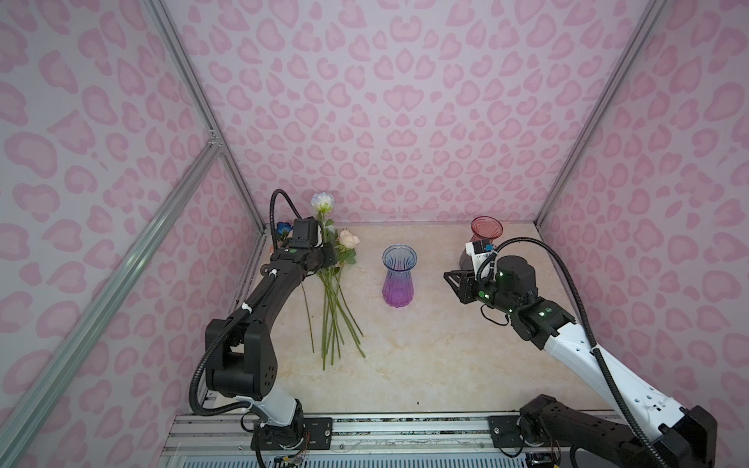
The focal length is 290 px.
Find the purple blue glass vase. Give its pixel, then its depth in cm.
(399, 260), 89.5 cm
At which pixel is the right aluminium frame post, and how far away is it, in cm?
(594, 131), 92.4 cm
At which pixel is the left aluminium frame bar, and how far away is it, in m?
(132, 249), 0.642 m
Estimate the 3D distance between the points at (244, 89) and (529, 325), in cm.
97.1
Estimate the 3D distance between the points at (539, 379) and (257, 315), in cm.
78.6
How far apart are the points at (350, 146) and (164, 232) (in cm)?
60.0
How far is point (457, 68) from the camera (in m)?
0.834
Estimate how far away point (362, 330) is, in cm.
93.8
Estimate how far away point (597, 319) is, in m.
0.952
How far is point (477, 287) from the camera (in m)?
0.658
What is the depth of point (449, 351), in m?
0.893
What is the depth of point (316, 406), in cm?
80.9
